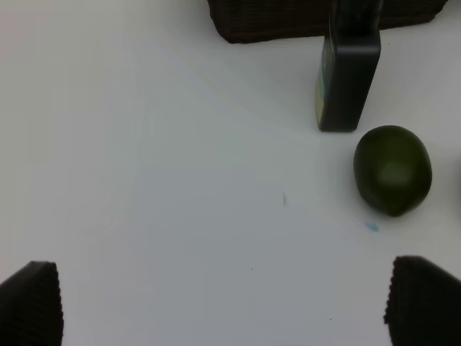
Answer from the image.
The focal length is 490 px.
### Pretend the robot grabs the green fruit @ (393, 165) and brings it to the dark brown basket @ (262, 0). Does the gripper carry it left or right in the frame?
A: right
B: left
B: left

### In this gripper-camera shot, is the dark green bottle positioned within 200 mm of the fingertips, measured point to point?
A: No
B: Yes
A: No

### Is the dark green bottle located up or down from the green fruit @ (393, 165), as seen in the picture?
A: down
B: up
B: up

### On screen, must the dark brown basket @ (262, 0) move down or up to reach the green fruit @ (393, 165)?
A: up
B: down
B: down

